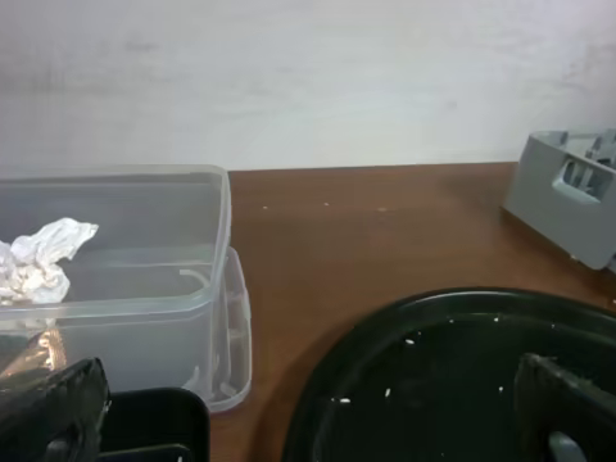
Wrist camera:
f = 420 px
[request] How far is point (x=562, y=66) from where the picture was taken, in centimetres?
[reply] It's roughly 65.4 centimetres from the lens.
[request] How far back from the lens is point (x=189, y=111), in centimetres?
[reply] Close to 56.6 centimetres.
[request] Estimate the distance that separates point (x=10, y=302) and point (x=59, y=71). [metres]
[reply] The distance is about 0.329 metres.
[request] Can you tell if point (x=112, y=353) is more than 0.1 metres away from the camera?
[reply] yes
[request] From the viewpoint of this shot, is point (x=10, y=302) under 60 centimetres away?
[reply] yes
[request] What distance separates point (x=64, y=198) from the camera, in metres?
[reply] Estimated at 0.357 metres.
